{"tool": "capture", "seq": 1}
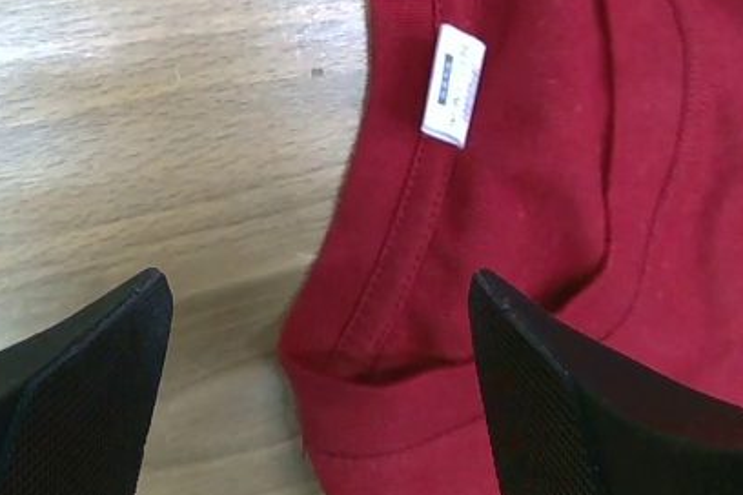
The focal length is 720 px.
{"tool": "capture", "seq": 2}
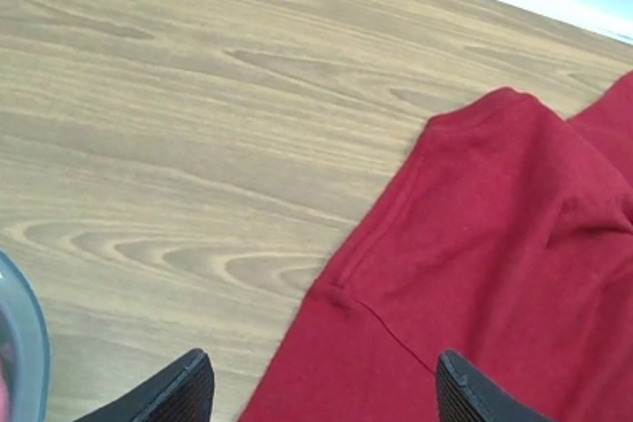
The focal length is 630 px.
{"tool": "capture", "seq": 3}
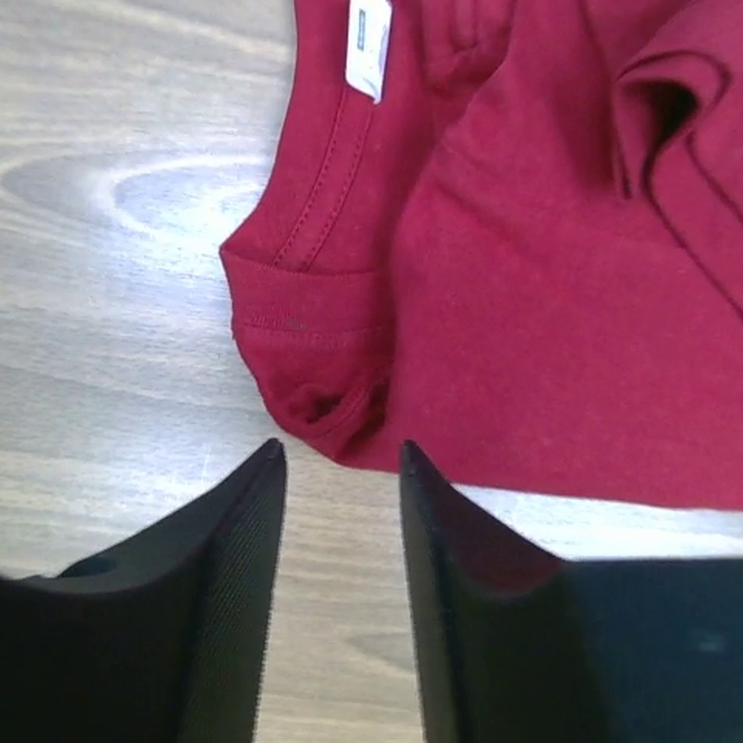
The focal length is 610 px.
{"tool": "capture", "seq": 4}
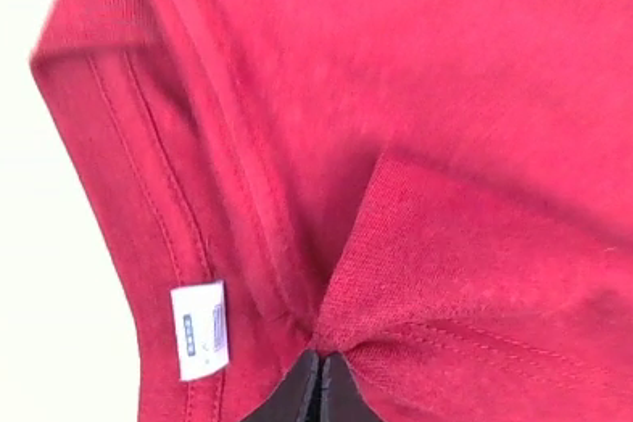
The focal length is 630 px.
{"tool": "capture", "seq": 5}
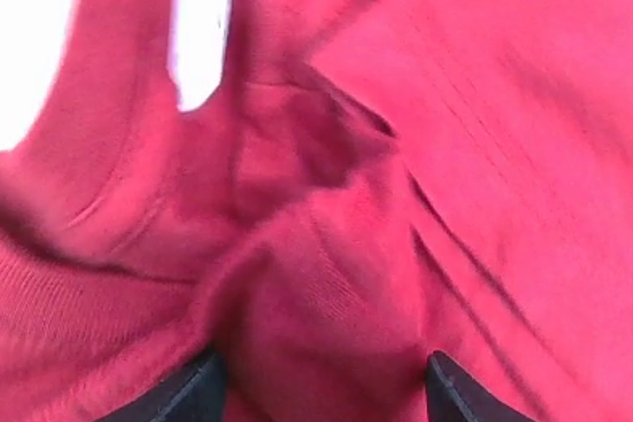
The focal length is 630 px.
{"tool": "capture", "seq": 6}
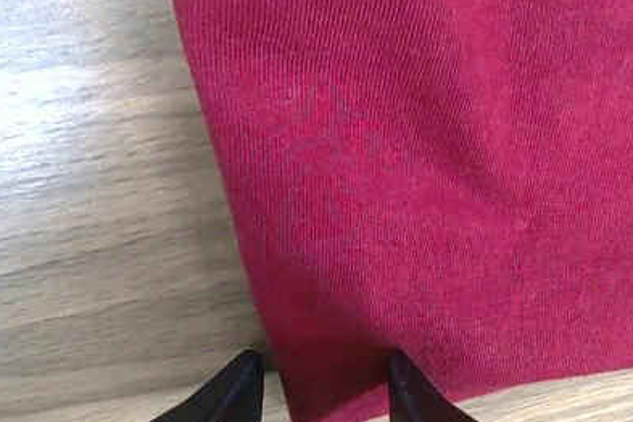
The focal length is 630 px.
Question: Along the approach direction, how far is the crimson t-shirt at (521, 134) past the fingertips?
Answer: 2.4 centimetres

